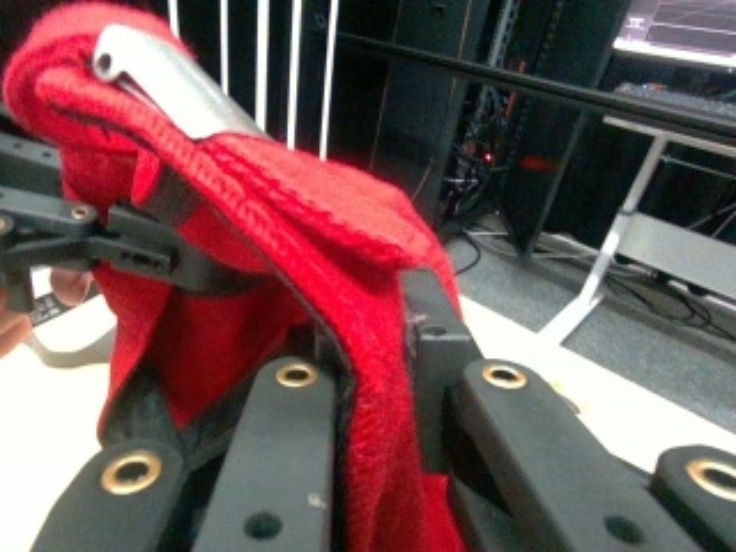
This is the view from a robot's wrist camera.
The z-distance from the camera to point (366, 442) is 0.07 m.
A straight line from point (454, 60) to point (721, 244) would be 0.99 m long.
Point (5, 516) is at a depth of 0.34 m.
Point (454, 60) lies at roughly 1.25 m from the camera.
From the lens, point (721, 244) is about 1.57 m away.
